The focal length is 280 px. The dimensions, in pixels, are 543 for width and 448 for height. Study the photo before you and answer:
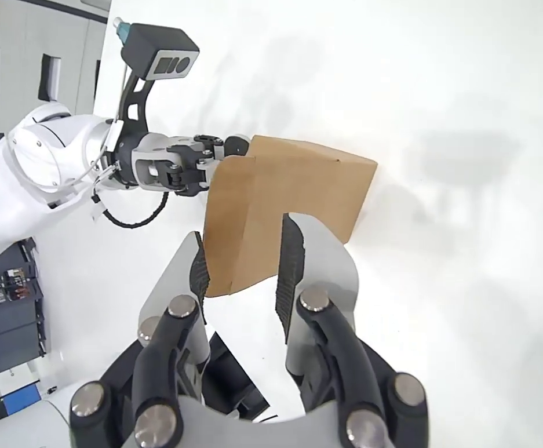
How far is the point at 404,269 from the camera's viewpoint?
0.812 feet

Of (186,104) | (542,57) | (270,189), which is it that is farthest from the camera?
(186,104)

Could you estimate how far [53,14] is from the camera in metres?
0.60

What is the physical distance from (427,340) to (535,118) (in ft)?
0.62

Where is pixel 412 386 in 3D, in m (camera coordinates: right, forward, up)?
(0.035, 0.065, -0.040)

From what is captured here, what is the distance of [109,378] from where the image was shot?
0.234 ft

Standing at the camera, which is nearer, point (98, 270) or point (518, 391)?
point (518, 391)

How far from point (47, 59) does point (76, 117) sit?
0.56 metres

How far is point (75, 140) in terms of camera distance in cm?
28.2

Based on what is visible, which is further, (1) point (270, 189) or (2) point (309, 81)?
(2) point (309, 81)

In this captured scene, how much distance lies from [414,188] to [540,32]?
0.422 feet

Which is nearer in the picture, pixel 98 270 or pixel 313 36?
pixel 313 36

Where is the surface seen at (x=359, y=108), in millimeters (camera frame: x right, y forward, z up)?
(77, 256, 103)

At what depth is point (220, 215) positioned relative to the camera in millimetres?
132

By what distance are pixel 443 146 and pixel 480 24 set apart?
8.6 centimetres

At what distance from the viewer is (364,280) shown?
10.76 inches

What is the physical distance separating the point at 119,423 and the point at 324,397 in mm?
51

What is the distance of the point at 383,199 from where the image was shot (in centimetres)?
25.3

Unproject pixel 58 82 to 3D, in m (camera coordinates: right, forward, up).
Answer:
(-0.555, 0.707, 0.369)

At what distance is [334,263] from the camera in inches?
3.72

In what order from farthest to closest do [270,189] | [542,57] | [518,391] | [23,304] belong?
[23,304]
[518,391]
[542,57]
[270,189]

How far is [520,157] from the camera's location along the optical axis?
0.19 meters

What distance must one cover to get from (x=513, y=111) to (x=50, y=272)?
4.20 m
